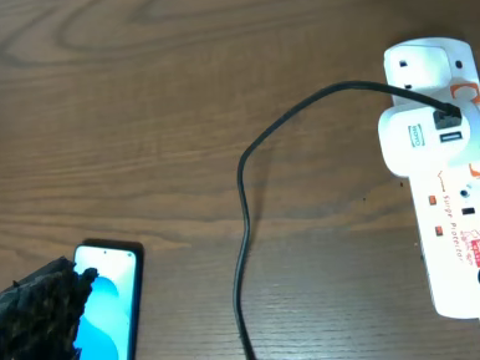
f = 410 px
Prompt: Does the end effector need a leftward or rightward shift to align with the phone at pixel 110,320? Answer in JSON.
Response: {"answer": "left"}

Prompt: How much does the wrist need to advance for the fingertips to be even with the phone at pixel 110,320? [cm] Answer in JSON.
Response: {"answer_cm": 19.4}

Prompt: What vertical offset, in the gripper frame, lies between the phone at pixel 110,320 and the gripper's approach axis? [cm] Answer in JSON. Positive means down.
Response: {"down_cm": 24.1}

